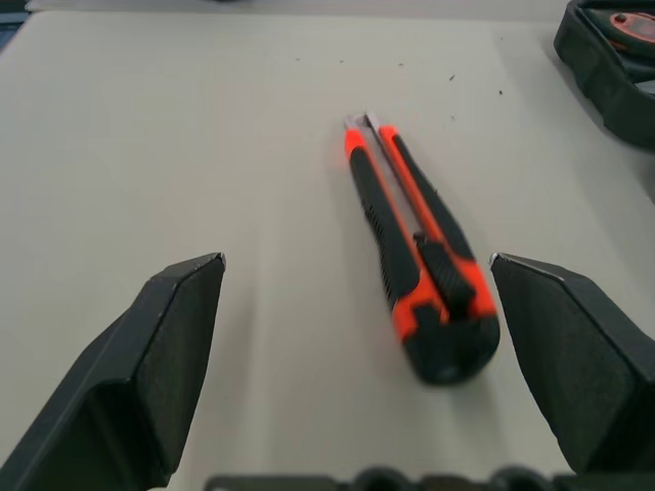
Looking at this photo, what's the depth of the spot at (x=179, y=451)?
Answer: about 0.072 metres
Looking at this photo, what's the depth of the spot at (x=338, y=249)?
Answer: about 0.173 metres
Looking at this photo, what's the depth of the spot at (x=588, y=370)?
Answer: about 0.066 metres
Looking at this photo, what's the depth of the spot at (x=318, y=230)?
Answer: about 0.179 metres
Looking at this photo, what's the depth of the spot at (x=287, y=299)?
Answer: about 0.157 metres
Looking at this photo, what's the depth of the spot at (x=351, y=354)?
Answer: about 0.144 metres
